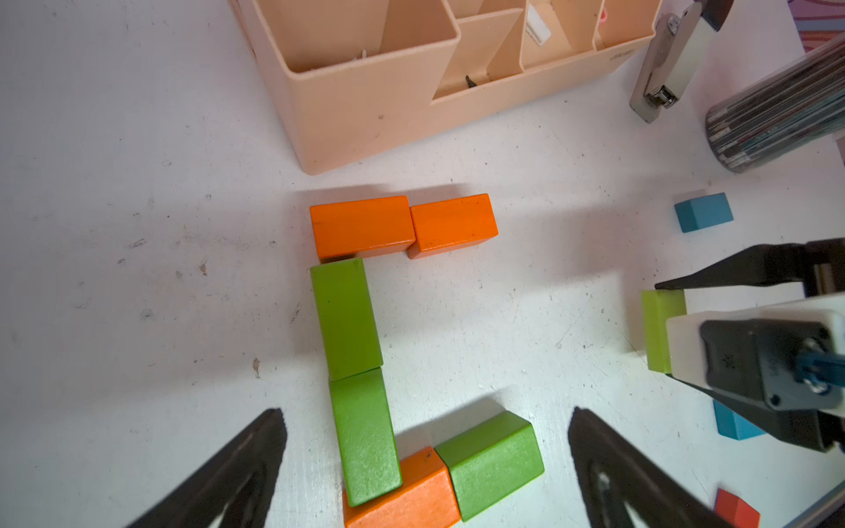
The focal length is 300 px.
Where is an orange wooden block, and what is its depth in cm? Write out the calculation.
Position in the image: (453, 224)
Endpoints: (444, 201), (454, 249)
Size in the image = √((454 - 444)² + (249 - 201)²) = 49 px
Physical size ≈ 3.0 cm
Distance = focal length · physical size / size in the image = 300 · 3.0 / 49 = 18.4 cm
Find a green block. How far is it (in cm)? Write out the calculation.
Position in the image: (491, 457)
Endpoints: (452, 483), (536, 439)
Size in the image = √((536 - 452)² + (483 - 439)²) = 95 px
Physical size ≈ 5.8 cm
Distance = focal length · physical size / size in the image = 300 · 5.8 / 95 = 18.3 cm
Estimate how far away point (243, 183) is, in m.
0.184
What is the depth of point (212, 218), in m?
0.176
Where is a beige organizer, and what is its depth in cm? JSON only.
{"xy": [356, 105], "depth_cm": 14.6}
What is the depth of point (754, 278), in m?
0.186
